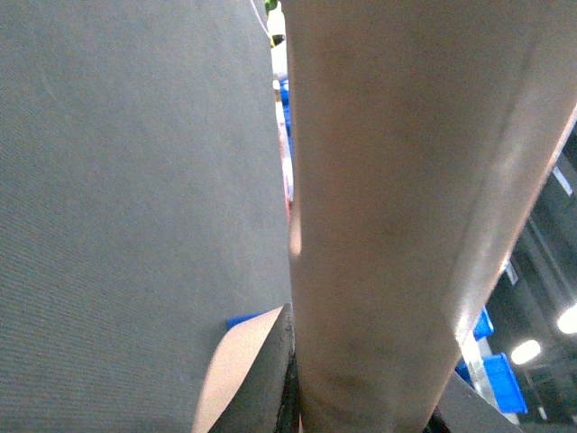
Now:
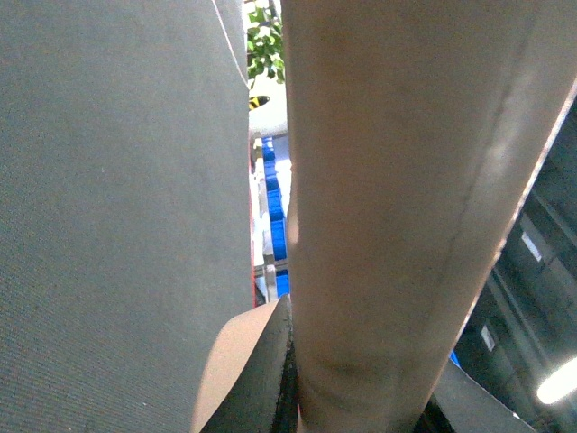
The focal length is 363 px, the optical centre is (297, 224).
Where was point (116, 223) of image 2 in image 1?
[182, 214]
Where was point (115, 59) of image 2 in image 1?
[158, 53]
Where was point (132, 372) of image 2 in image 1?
[210, 338]
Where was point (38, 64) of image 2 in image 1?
[107, 84]
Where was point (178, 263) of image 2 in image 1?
[230, 238]
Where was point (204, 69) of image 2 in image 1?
[227, 31]
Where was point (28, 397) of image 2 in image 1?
[150, 367]
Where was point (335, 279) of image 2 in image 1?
on the gripper
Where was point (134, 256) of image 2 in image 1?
[199, 241]
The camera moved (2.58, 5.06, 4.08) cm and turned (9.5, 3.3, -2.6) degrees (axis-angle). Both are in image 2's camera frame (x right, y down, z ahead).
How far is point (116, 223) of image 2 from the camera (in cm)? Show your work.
In image 1: (182, 214)
Lens distortion: small
Without the rotation = (182, 214) rotated by (-9.5, -3.3, 2.6) degrees = (157, 269)
Parallax in y = 269 - 223 = 46 px
Pixels from centre = 269 - 224 = 45 px
Depth = (focal length * move down - pixels from centre * move ahead) / parallax = (363 * 5.06 - 45 * 4.08) / 46 = (1836.78 - 183.6) / 46 = 1653.18 / 46 = 35.9 cm
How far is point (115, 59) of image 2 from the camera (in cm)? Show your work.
In image 1: (158, 53)
Lens distortion: small
Without the rotation = (158, 53) rotated by (-9.5, -3.3, 2.6) degrees = (149, 113)
Parallax in y = 113 - 59 = 54 px
Pixels from centre = 113 - 224 = -111 px
Depth = (focal length * move down - pixels from centre * move ahead) / parallax = (363 * 5.06 - (-111) * 4.08) / 54 = (1836.78 - (-452.88)) / 54 = 2289.66 / 54 = 42.4 cm
